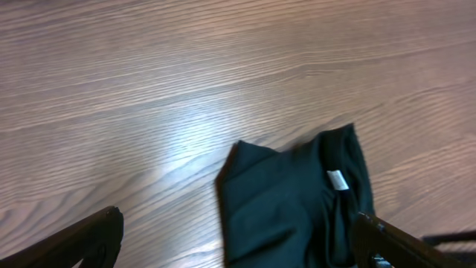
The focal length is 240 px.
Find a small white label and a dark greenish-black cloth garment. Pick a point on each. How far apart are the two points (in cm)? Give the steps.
Small white label: at (338, 179), depth: about 32.9 cm
Dark greenish-black cloth garment: at (288, 216), depth: about 34.5 cm
Offset in the image plane: about 8.5 cm
Depth offset = 34.5 - 32.9 = 1.6 cm
Distance = sqrt(offset in the image plane^2 + depth offset^2) = sqrt(8.5^2 + 1.6^2) = 8.6 cm
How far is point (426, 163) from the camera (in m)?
0.482
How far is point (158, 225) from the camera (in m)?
0.319
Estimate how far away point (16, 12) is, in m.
0.306
